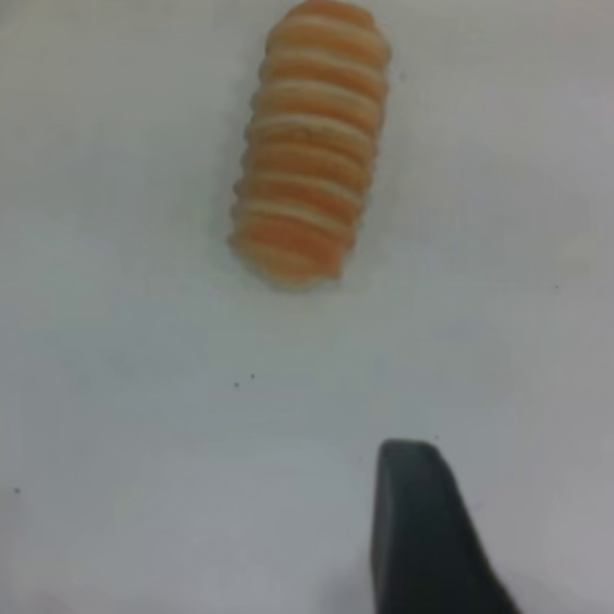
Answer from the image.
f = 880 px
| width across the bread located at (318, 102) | 62 mm. |
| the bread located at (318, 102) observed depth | 417 mm. |
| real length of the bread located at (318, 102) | 147 mm. |
